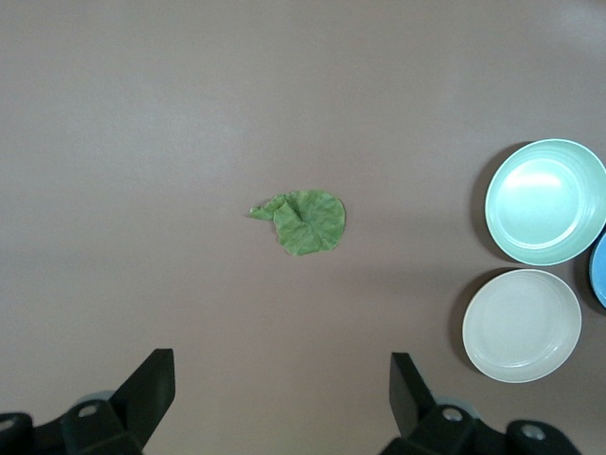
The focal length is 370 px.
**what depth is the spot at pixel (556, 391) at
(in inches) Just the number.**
26

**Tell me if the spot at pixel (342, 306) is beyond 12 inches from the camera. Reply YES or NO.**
YES

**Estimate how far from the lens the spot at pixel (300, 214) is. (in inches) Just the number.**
23

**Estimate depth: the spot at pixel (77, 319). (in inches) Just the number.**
24

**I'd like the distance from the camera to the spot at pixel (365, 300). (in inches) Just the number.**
24

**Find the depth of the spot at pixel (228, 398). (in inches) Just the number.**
25

